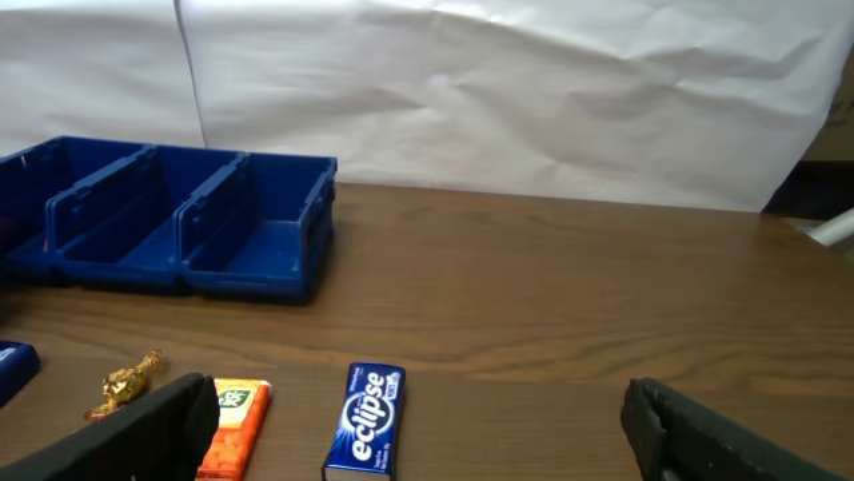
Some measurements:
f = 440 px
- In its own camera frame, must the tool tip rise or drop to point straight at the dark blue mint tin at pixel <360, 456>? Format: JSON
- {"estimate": "down"}
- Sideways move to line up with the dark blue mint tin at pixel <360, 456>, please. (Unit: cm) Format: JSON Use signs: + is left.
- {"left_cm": 3.6}
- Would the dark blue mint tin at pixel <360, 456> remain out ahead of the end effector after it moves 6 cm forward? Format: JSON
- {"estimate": true}
